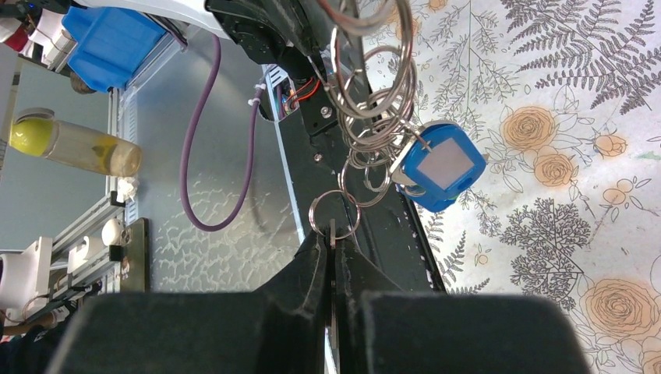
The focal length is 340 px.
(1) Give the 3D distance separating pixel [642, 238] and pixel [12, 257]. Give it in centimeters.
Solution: Somewhere around 95.9 cm.
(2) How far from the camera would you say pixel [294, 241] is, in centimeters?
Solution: About 38.9 cm.
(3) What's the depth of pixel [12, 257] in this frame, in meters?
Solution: 0.663 m, roughly.
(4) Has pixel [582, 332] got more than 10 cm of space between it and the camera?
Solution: yep
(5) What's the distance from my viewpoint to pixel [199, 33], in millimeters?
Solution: The camera is 627 mm from pixel [199, 33].
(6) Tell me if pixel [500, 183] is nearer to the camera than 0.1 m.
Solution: nope
